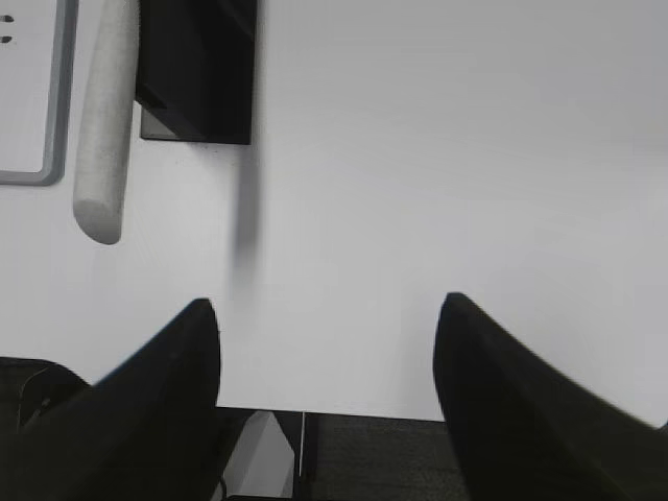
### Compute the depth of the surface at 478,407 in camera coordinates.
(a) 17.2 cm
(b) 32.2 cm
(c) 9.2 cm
c

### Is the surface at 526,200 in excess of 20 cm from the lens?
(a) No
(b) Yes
b

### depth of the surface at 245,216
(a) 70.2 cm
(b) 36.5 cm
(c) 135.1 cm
b

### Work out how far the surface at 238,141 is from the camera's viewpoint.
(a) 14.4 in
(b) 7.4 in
a

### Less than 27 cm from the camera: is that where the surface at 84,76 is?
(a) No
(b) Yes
a

